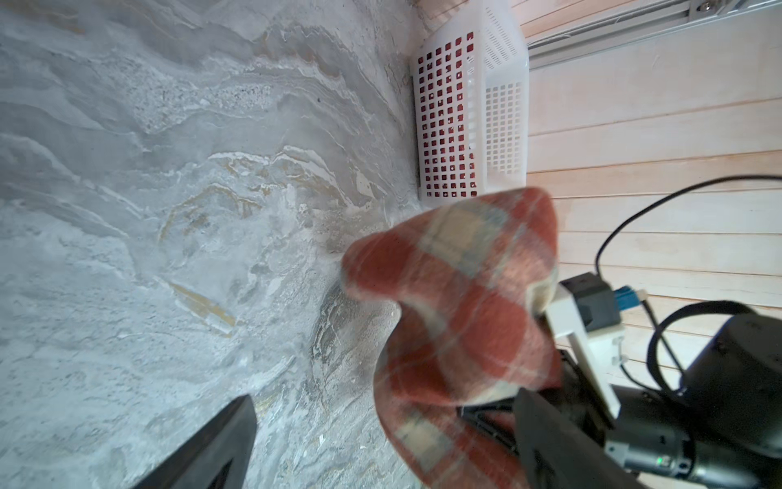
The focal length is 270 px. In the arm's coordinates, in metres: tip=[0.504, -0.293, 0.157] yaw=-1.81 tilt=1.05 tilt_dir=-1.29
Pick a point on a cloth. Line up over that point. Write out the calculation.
Cloth: pixel (465, 263)
Going straight down, the gripper lands at: (201, 336)
Gap right in the picture ≈ 0.104 m
Gap up in the picture ≈ 0.040 m
Picture right, in the arm's axes = (cos(yaw), sin(yaw)) = (cos(-1.81), sin(-1.81)) = (-0.237, -0.972)
Picture up, in the arm's axes = (-sin(yaw), cos(yaw)) = (0.972, -0.237)
Move = gap right × picture right + gap up × picture up = 0.104 × (-0.237, -0.972) + 0.040 × (0.972, -0.237) = (0.014, -0.111) m
Goal = tip + move = (0.504, -0.293) + (0.014, -0.111) = (0.518, -0.404) m
Length of the move = √(0.014² + (-0.111)²) = 0.112 m
Lined up before moving (within 0.02 m)? 0.112 ≥ 0.02, so no
